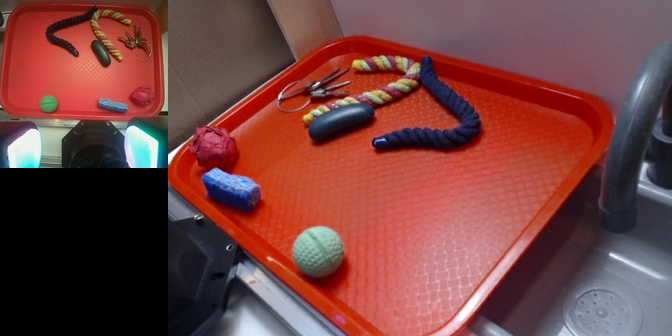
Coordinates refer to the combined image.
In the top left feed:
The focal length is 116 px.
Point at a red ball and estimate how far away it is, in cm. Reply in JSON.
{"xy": [143, 95], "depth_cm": 25.5}
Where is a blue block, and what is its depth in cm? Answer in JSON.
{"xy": [112, 104], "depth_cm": 25.7}
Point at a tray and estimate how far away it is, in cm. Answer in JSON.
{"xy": [78, 113], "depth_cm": 26.6}
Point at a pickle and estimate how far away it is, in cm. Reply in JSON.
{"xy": [100, 53], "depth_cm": 27.5}
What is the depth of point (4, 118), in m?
0.286
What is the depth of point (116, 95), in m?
0.280
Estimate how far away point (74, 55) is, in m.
0.286
